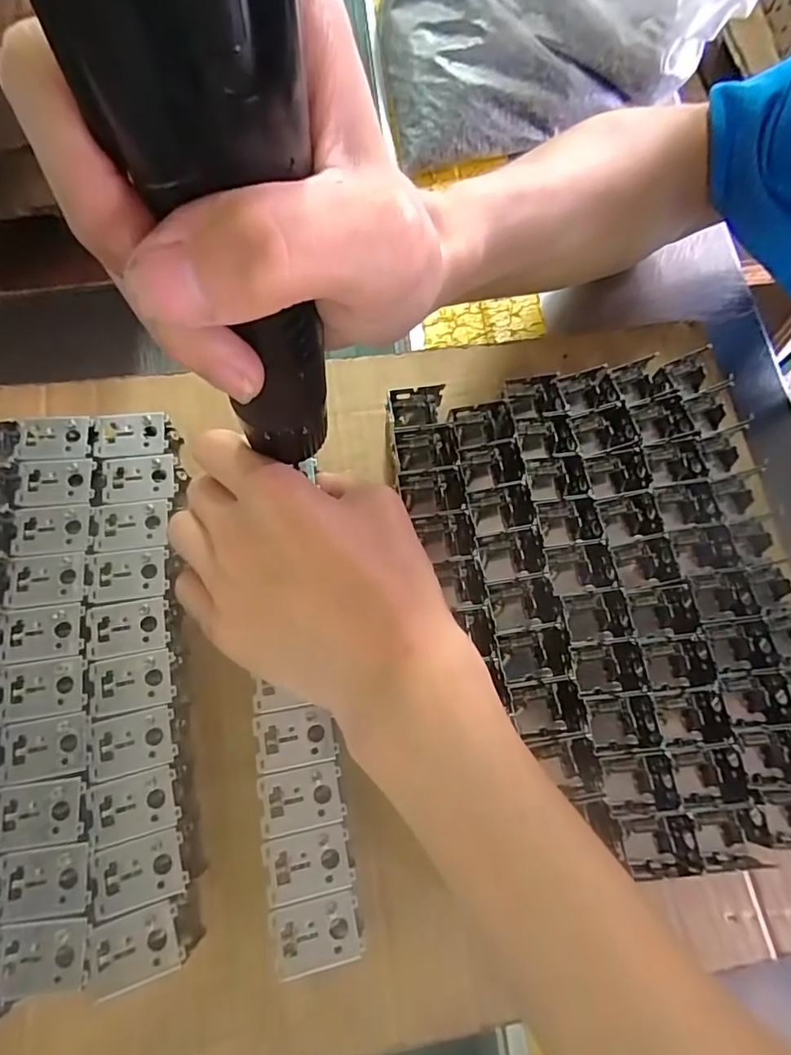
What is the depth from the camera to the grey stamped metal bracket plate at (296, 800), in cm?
20.9
